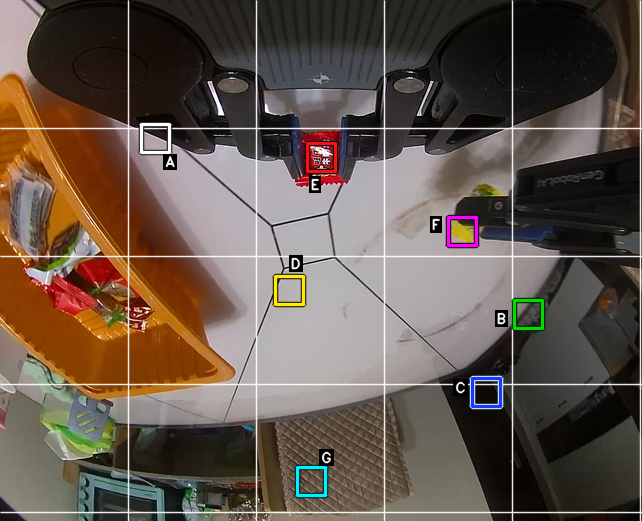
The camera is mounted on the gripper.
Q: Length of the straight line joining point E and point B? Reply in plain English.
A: I get 94.6 inches.
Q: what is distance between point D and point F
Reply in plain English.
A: About 6.3 inches.
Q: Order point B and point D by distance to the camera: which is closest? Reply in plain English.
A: Point D is closest.
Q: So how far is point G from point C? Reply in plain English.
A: Close to 96.1 inches.
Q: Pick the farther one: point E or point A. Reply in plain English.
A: Point A sits farther back.
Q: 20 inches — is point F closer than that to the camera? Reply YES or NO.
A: YES.
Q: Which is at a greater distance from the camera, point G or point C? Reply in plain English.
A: Point C is further.
